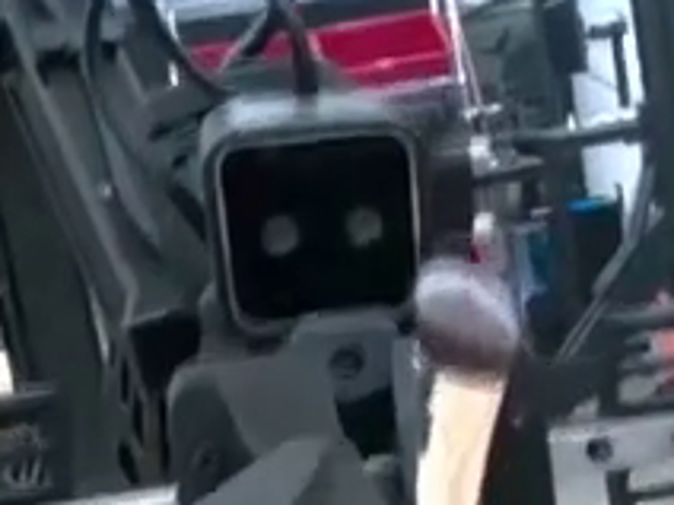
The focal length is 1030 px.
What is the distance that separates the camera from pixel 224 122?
220 millimetres

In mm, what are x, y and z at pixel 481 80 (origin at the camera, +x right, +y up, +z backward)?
(604, 702, -4245)

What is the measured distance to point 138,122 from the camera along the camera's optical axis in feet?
0.95

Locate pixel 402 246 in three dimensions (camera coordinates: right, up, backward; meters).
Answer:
(0.014, 0.001, -0.217)

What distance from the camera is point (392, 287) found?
0.22 m

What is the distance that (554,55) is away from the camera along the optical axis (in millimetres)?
4020

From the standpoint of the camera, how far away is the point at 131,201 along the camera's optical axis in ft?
0.94

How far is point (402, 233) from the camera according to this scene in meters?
0.22

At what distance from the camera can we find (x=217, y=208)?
214 mm

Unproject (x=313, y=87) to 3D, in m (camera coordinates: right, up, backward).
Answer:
(-0.005, 0.036, -0.231)

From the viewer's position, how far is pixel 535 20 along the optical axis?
13.753ft

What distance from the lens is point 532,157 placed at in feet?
12.56
